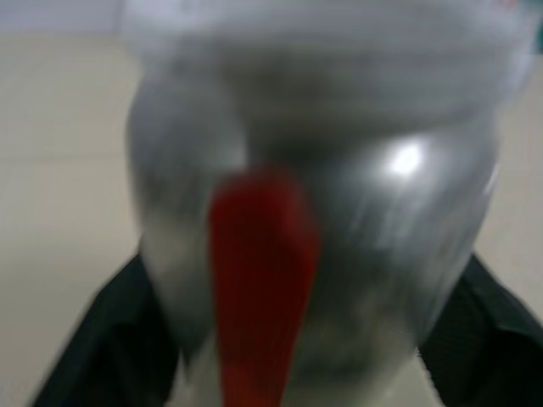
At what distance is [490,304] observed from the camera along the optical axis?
6.3cm

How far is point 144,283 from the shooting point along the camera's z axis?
0.066 m

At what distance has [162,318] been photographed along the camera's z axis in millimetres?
66

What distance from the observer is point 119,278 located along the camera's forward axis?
0.066 m

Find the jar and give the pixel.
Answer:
(315, 212)

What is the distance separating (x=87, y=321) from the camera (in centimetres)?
6.2
